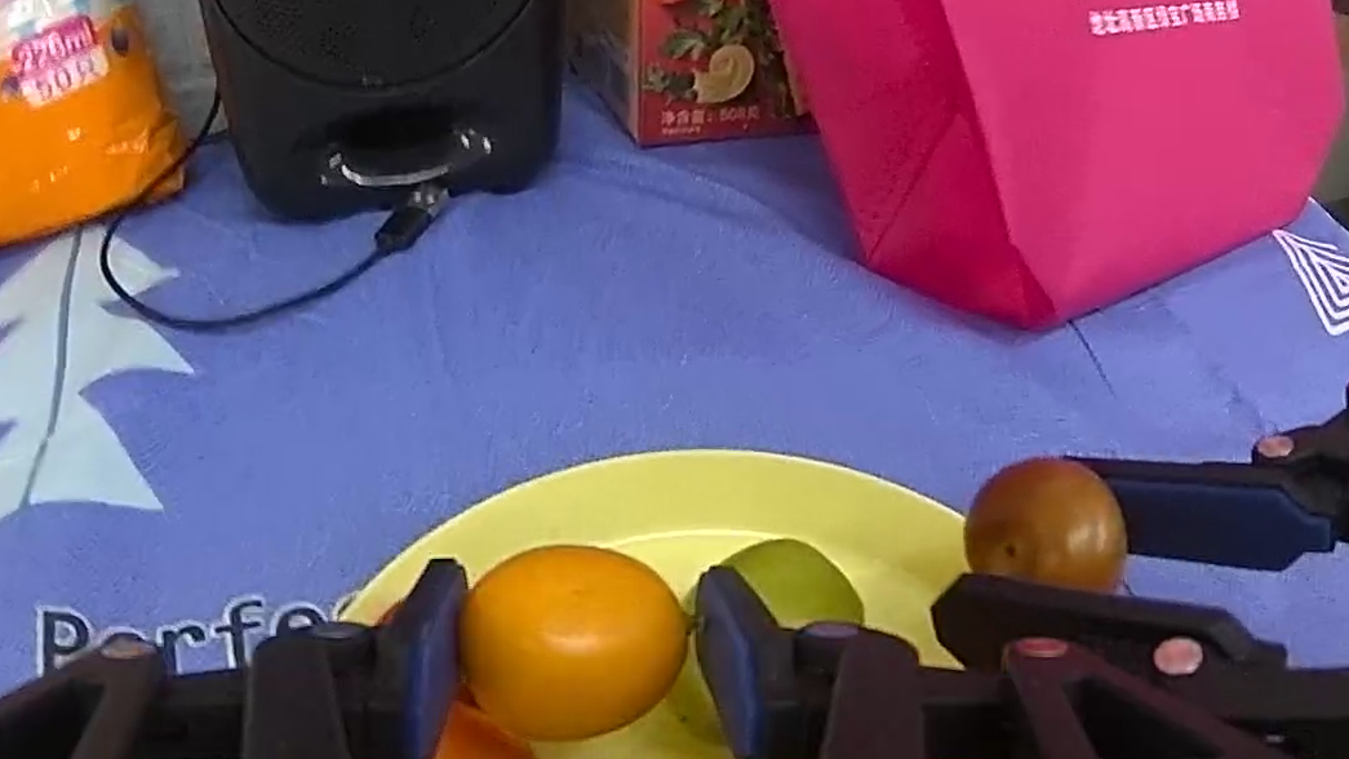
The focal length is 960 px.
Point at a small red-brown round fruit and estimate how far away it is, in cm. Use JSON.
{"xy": [1047, 540], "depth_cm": 14.5}
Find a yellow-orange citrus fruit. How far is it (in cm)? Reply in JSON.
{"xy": [573, 638], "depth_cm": 13.0}
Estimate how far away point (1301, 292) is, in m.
0.33
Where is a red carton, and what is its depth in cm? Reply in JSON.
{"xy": [692, 3], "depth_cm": 35.2}
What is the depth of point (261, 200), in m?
0.34
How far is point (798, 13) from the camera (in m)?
0.31
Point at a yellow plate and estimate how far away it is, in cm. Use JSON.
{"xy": [674, 489], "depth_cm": 23.3}
